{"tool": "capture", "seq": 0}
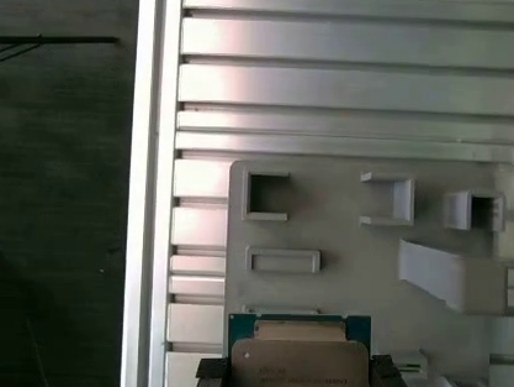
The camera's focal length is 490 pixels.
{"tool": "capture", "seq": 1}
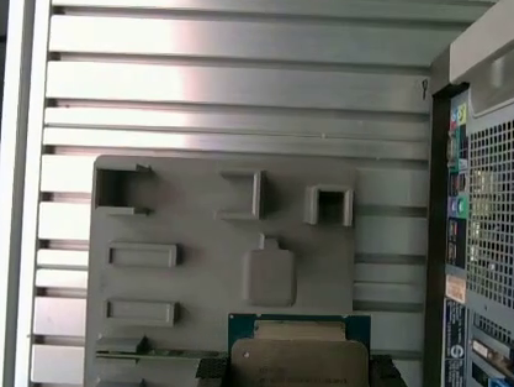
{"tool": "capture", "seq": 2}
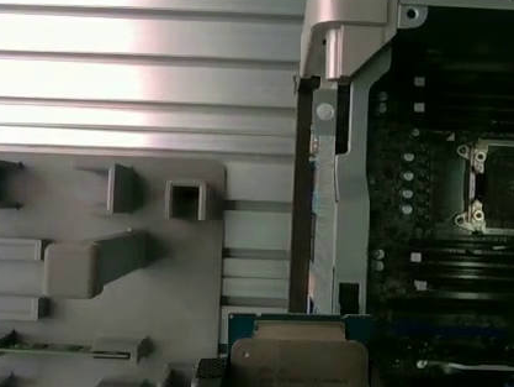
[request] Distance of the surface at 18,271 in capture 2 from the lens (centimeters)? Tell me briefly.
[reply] 40.8cm, roughly.
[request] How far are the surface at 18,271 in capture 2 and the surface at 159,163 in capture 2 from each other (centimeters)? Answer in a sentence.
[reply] It comes to 14.6cm.
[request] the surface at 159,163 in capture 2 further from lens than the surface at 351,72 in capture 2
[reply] Yep
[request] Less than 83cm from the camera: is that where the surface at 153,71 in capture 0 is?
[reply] Yep
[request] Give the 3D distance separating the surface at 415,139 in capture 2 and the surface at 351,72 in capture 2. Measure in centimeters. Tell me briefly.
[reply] About 16.4cm apart.
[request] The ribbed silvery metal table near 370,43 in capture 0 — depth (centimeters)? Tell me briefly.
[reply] Roughly 40.8cm.
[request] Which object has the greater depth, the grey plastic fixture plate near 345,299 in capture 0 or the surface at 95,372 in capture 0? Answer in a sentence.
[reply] That would be the surface at 95,372 in capture 0.
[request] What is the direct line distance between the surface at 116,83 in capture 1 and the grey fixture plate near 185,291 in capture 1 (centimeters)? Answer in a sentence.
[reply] They're about 18.4cm apart.
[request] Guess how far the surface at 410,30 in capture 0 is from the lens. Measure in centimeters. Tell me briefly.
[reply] 40.8cm, roughly.
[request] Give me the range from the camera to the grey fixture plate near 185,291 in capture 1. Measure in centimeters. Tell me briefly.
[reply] 40.4cm or so.
